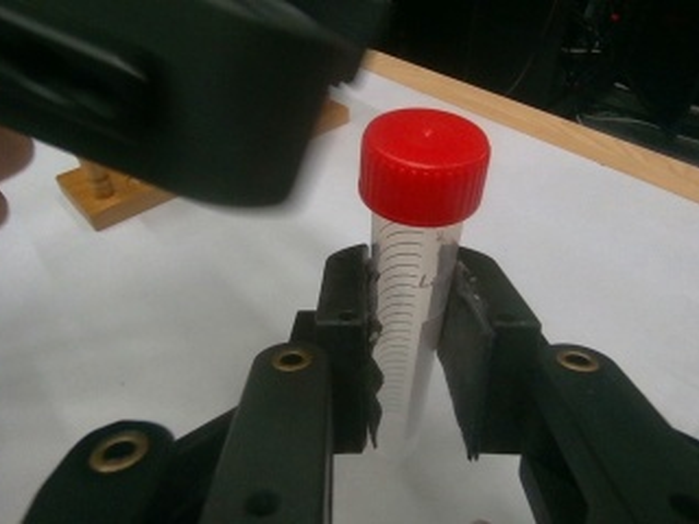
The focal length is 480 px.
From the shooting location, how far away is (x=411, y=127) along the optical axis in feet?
0.211

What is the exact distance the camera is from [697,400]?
225 mm

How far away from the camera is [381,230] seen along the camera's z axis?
0.231 feet

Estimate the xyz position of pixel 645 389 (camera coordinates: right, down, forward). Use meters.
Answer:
(0.146, 0.063, 0.230)

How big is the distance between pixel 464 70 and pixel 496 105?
1163mm

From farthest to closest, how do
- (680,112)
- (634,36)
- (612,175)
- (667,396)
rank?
(634,36) → (680,112) → (612,175) → (667,396)

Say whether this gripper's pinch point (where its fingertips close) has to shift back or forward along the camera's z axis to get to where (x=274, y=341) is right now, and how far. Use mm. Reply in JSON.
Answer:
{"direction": "forward", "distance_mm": 145}

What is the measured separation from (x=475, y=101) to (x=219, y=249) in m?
0.353

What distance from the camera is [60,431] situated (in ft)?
0.725

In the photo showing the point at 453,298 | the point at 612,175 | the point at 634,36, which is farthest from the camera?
the point at 634,36

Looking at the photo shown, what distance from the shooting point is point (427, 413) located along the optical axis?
0.223 metres

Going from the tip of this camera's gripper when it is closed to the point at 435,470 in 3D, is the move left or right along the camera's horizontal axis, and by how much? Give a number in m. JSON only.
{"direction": "right", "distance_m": 0.026}

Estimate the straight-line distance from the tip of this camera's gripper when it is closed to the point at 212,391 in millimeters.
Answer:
157

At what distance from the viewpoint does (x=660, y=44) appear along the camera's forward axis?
5.126 feet

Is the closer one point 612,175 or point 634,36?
point 612,175

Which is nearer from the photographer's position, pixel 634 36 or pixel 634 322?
pixel 634 322

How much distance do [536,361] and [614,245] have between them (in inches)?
11.22

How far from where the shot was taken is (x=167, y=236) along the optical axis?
1.065ft

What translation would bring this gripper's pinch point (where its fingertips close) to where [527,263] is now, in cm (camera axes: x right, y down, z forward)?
(10.2, -0.6, 18.7)

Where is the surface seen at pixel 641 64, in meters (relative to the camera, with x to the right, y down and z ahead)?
(1.071, -0.726, 1.707)

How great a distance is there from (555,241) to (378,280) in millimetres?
273

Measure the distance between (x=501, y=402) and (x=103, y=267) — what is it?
0.292 meters

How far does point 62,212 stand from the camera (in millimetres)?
347

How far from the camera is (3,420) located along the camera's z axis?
226 millimetres

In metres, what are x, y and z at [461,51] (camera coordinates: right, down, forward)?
(0.365, -0.682, 1.523)

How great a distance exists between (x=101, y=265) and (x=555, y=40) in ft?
4.902
